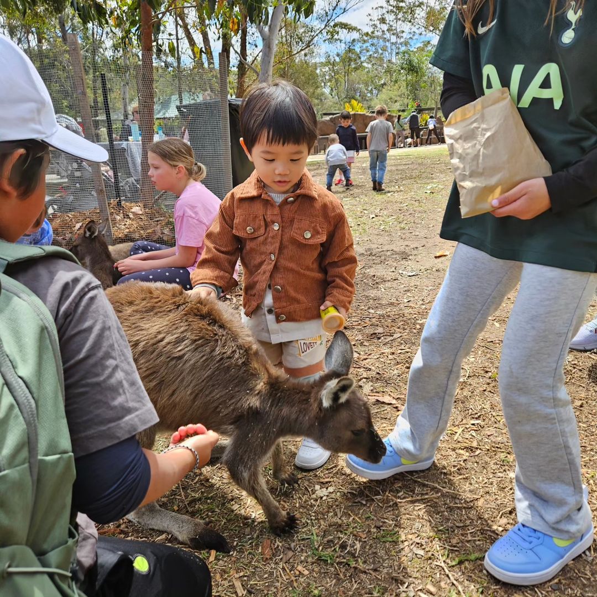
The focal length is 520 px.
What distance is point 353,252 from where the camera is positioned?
2646 mm

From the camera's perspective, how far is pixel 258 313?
8.55 ft

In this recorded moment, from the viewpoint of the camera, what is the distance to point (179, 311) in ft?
7.71

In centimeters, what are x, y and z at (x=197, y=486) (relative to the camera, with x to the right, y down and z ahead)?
(-51, 94, 258)

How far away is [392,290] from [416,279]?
0.37 meters

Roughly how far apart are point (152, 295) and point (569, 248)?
1.74 meters

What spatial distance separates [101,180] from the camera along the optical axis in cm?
631

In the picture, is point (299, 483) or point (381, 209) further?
point (381, 209)

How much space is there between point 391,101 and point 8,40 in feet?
181

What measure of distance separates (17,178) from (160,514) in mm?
1820

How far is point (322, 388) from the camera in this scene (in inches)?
89.9

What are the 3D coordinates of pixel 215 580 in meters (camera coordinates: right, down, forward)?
(-0.33, 1.13, 2.06)

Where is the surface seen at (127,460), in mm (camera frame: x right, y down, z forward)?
(-337, 319, 1018)

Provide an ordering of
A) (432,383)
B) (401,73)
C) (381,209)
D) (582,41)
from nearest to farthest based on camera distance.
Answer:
(582,41) < (432,383) < (381,209) < (401,73)

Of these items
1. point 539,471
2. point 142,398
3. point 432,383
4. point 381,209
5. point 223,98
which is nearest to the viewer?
point 142,398

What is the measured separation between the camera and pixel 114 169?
266 inches

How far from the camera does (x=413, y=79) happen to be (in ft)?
134

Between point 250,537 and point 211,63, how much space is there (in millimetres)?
7017

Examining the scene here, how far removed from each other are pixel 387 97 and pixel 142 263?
5383cm

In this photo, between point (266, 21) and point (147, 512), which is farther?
point (266, 21)

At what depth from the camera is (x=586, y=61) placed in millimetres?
1489

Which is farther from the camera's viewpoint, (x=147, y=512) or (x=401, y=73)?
(x=401, y=73)

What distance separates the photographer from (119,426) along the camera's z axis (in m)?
0.98
